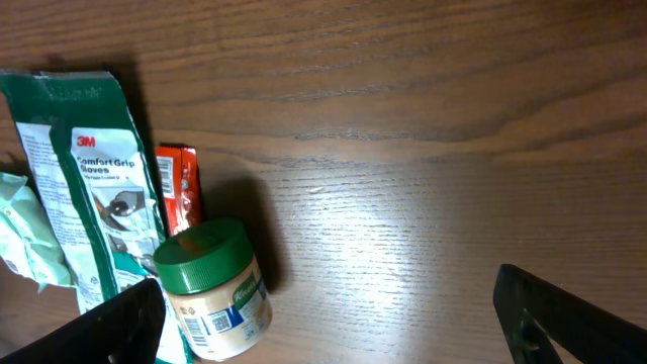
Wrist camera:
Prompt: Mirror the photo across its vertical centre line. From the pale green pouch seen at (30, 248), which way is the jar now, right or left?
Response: Left.

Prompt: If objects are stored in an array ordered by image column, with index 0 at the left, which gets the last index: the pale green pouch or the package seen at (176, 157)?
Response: The package.

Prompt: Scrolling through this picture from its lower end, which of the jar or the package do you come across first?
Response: The jar.

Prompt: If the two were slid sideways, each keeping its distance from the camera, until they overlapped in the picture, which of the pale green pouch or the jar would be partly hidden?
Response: The pale green pouch.

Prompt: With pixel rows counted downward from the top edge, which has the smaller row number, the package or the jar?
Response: The package.

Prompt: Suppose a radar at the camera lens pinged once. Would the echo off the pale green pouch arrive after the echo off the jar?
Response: Yes.

